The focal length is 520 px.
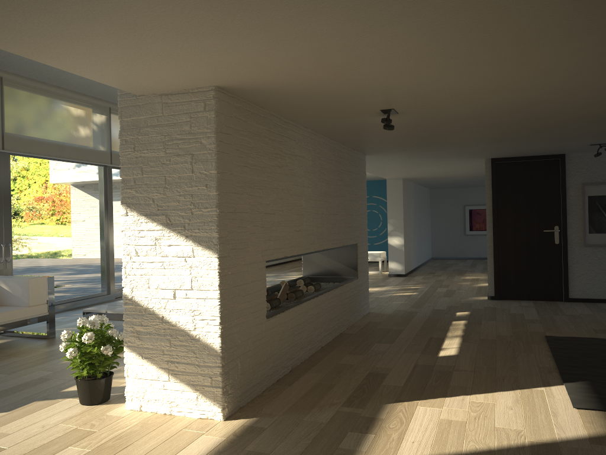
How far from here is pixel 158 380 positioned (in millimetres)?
3218

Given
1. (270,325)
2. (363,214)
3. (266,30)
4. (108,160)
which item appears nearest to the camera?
(266,30)

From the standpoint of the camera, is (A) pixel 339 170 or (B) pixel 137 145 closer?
(B) pixel 137 145

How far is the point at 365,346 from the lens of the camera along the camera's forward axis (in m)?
4.79

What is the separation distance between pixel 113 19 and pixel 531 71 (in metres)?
2.20

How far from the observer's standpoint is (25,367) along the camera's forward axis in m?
4.36

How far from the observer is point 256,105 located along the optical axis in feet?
11.7

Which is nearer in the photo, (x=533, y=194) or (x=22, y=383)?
(x=22, y=383)

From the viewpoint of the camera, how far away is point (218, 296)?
305 centimetres

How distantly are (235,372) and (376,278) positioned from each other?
23.7ft

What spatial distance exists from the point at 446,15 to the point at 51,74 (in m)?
5.88

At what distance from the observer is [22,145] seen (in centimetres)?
656

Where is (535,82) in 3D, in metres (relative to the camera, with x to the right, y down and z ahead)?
(1.40, -0.83, 3.16)

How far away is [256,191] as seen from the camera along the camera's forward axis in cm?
355

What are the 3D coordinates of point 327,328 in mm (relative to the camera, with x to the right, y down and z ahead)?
(230, 1010, 4923)

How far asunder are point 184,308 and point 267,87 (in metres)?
1.41

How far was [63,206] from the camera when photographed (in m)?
7.25

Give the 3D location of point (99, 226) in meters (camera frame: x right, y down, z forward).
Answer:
(-3.06, 0.08, 7.90)

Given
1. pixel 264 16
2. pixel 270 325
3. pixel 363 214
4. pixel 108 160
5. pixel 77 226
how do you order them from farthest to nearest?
pixel 108 160 > pixel 77 226 > pixel 363 214 > pixel 270 325 > pixel 264 16

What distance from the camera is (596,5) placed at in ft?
6.60

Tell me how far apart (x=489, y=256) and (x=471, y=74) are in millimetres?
4785

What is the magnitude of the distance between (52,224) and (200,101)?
4.90 m

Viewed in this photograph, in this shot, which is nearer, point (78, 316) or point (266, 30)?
point (266, 30)
